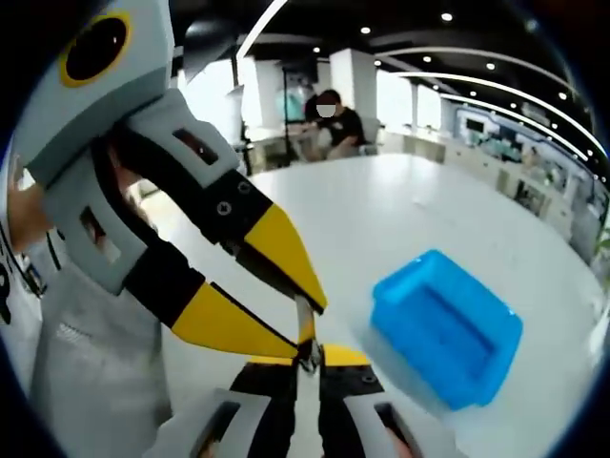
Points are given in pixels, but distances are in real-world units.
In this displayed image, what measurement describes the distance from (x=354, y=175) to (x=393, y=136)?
2444mm

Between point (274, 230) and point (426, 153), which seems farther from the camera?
point (426, 153)

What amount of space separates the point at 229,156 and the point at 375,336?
21.5cm

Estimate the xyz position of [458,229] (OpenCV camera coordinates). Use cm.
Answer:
(33.2, -3.0, 35.3)

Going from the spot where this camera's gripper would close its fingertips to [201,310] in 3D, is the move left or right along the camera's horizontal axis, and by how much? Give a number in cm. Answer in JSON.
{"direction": "left", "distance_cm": 3.9}

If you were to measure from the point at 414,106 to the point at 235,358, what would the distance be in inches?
228.60

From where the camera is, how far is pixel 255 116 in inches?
131.77

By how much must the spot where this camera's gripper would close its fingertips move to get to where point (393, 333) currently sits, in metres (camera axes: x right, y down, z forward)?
(0.084, 0.031, 0.055)

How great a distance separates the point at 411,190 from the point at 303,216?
1.121 feet

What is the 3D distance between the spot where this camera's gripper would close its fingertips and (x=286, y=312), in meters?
0.11

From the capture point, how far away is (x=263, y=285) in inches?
10.58

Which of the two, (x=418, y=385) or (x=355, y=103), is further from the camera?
(x=355, y=103)

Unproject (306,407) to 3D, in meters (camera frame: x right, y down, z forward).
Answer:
(-0.001, 0.151, 0.141)

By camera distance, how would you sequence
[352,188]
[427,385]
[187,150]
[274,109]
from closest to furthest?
[187,150] → [427,385] → [352,188] → [274,109]

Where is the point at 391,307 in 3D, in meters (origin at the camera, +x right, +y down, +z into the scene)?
(0.079, 0.061, 0.172)

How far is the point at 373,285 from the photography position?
0.847ft

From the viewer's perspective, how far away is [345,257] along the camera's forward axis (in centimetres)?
30.9

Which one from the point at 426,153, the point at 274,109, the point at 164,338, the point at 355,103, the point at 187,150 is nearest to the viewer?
the point at 187,150

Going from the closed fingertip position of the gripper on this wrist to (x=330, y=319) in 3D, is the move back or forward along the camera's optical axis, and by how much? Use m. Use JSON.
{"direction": "forward", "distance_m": 0.097}

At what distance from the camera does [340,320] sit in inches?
8.66

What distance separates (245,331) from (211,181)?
5.5cm

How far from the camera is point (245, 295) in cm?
25.6

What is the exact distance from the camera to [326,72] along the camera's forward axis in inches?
122.19

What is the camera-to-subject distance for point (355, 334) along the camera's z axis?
0.668 feet

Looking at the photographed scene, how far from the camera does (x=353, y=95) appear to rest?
2.73m

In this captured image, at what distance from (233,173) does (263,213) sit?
0.068 feet

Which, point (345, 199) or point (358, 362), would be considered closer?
point (358, 362)
